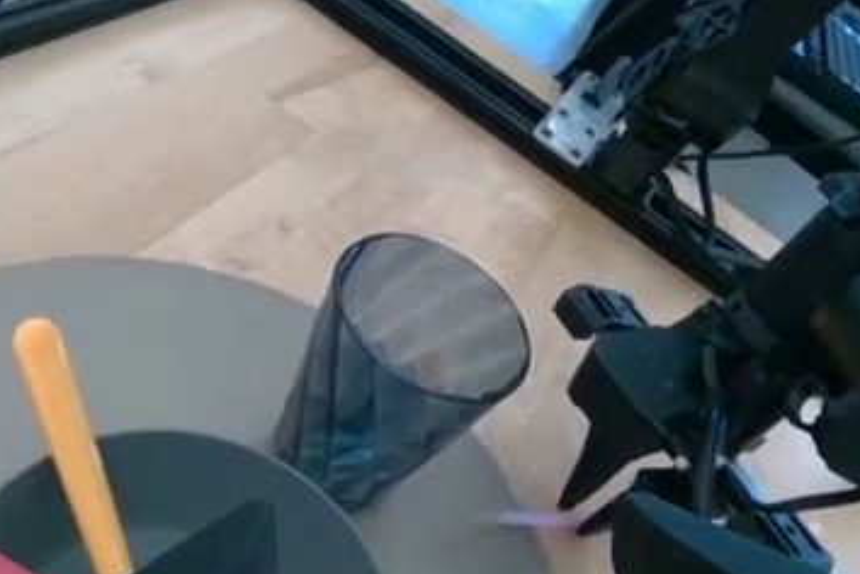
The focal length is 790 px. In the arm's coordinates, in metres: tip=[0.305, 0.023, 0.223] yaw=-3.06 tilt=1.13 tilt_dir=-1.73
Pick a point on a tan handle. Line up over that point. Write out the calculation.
Tan handle: at (40, 344)
Spot straight below the gripper: below the picture
Offset right in the picture ≈ -0.068 m
Offset up in the picture ≈ 0.133 m
Picture right, in the arm's axes = (cos(yaw), sin(yaw)) = (cos(-3.06), sin(-3.06)) = (-0.997, -0.082)
Picture up, in the arm's axes = (-sin(yaw), cos(yaw)) = (0.082, -0.997)
Move = offset right × picture right + offset up × picture up = -0.068 × (-0.997, -0.082) + 0.133 × (0.082, -0.997) = (0.079, -0.127) m
Goal = tip + move = (0.305, 0.023) + (0.079, -0.127) = (0.384, -0.104) m
Distance to move = √(0.079² + (-0.127)²) = 0.150 m
Already lined up (within 0.02 m)? 0.150 ≥ 0.02, so no
